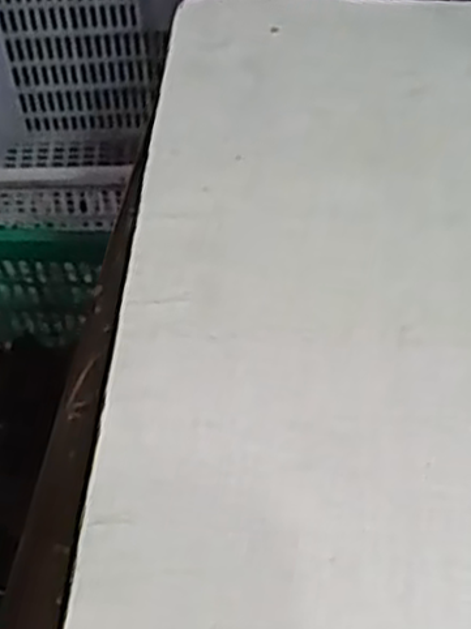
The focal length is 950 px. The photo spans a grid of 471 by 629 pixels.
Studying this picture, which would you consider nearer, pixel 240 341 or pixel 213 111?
pixel 240 341

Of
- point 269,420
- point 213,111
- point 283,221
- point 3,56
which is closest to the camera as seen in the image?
point 269,420

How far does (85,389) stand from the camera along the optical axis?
30.4 cm

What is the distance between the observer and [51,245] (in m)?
0.986

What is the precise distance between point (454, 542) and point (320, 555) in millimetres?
38

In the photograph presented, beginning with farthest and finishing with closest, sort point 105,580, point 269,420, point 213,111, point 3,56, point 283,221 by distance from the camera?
point 3,56 → point 213,111 → point 283,221 → point 269,420 → point 105,580

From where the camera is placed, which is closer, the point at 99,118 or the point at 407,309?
the point at 407,309

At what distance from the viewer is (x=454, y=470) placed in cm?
27.4

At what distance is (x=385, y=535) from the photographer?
263 mm

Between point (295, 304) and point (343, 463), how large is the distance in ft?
0.204

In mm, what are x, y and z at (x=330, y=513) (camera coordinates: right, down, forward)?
(27, 57, 269)

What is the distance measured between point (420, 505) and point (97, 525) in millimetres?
92

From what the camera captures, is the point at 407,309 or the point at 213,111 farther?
the point at 213,111

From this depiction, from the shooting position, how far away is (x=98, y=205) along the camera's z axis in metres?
1.065

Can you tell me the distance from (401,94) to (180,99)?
0.089m

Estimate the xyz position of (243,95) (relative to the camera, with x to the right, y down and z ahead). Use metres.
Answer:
(0.003, -0.087, 0.384)

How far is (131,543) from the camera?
0.262m

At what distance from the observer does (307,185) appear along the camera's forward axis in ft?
1.148

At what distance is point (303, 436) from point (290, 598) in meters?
0.052

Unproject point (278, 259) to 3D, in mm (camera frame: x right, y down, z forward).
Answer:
(15, -19, 331)

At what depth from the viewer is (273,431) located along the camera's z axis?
0.286 m

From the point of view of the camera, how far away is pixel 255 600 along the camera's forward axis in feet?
0.824

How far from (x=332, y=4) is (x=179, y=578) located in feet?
0.884
